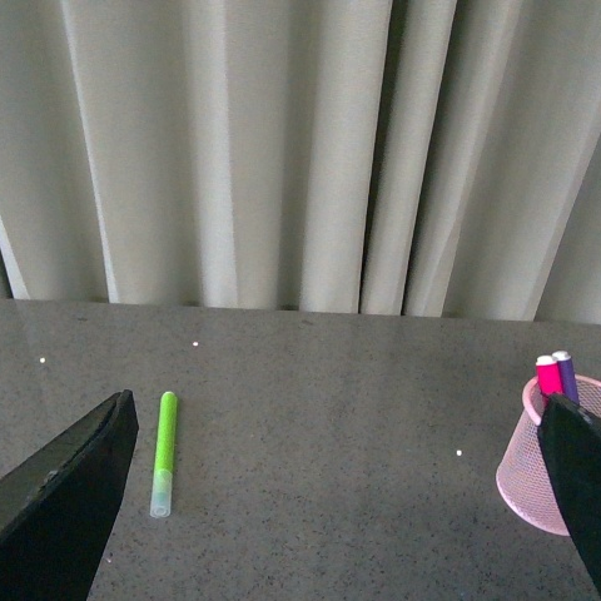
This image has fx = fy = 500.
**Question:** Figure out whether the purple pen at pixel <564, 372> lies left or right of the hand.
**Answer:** right

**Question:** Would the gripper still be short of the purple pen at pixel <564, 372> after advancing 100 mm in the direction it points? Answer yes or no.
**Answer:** yes

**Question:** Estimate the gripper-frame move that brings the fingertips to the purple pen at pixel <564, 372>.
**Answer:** 197 mm right, 157 mm down and 218 mm forward

